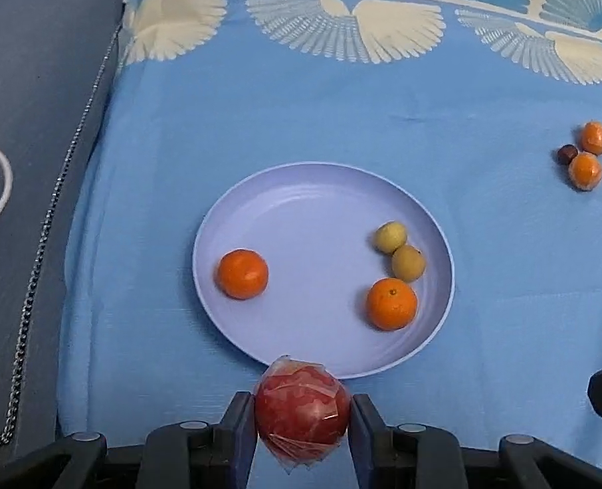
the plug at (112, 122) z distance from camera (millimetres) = Can't see any plug
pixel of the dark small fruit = (566, 154)
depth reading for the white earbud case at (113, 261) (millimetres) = Not in the image
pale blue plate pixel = (300, 214)
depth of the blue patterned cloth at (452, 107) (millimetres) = 532
